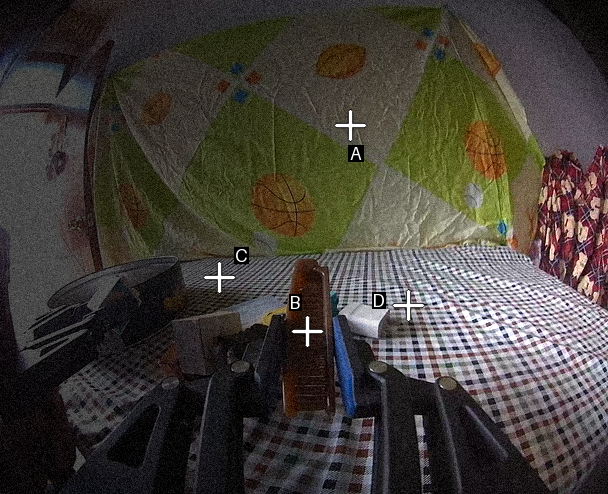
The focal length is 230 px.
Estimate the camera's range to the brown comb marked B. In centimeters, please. 11.5 cm
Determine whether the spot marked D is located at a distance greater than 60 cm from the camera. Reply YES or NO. NO
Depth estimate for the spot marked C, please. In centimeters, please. 47.1 cm
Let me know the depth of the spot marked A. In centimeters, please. 47.0 cm
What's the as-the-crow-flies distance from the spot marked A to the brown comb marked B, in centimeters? 50.9 cm
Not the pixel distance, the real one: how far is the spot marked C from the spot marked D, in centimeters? 37.1 cm
